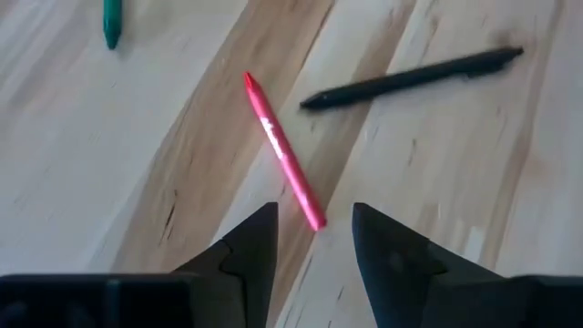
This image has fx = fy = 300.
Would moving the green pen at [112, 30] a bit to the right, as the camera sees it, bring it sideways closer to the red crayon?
yes

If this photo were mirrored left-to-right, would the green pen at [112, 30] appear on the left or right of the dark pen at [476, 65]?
right

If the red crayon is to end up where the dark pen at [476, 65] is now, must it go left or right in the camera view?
right

